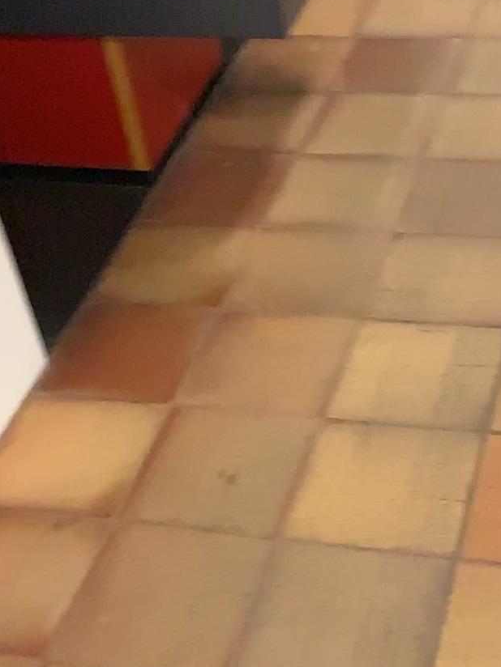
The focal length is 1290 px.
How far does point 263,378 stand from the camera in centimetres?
205

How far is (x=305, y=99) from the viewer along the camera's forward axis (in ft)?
8.92

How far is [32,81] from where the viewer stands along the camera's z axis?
251 centimetres

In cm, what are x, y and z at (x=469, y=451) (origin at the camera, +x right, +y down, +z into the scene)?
(32, 17, 184)

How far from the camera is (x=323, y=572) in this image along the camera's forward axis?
1710 millimetres

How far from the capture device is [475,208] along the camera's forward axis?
2333 mm

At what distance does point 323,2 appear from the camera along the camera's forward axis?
3081mm

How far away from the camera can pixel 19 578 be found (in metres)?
1.79

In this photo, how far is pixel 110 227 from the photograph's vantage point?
2459mm

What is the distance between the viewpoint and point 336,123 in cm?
263
